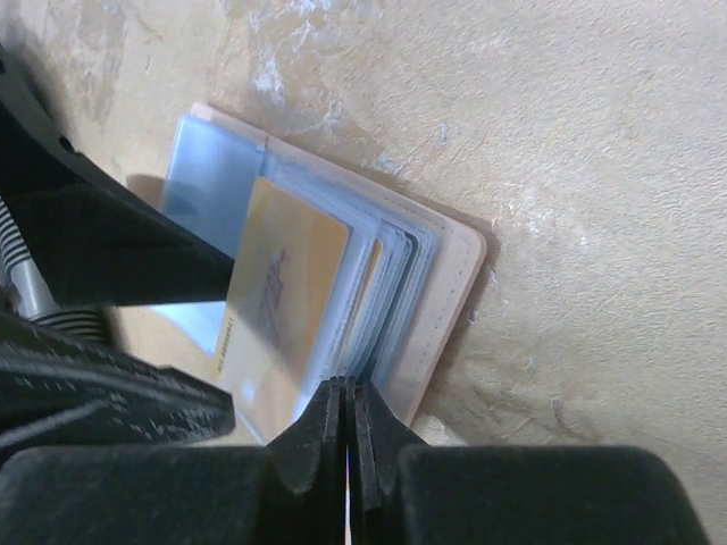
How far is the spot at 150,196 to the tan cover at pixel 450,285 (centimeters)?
19.0

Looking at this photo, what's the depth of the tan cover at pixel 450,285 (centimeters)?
14.1

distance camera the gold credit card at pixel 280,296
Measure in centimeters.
16.7

